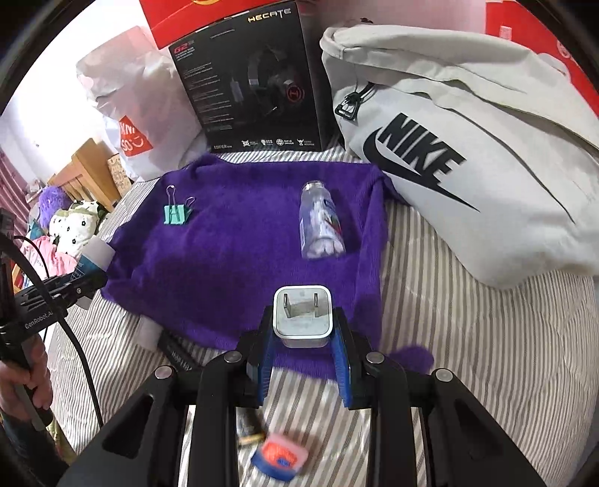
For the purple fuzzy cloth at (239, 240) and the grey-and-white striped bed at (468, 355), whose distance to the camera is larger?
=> It would be the purple fuzzy cloth.
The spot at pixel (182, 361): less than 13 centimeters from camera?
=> No.
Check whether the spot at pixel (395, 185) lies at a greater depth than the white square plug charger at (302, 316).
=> Yes.
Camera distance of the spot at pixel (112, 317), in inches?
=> It's 8.8 inches away.
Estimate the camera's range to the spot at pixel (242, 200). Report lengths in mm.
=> Roughly 280 millimeters from the viewpoint.
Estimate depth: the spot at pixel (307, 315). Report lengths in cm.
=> That's 10.8 centimeters.
